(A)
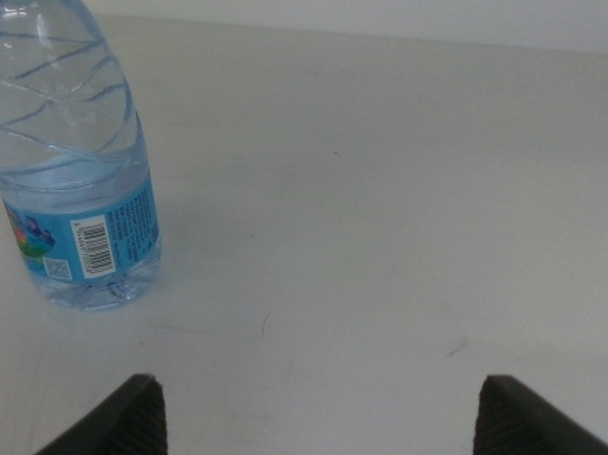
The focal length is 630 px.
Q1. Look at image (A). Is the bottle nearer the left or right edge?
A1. left

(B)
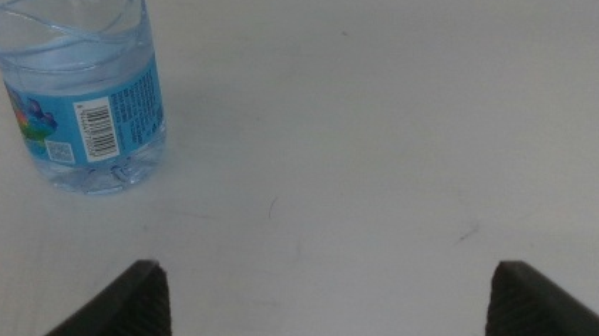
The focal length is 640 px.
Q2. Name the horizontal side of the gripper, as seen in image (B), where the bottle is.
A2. left

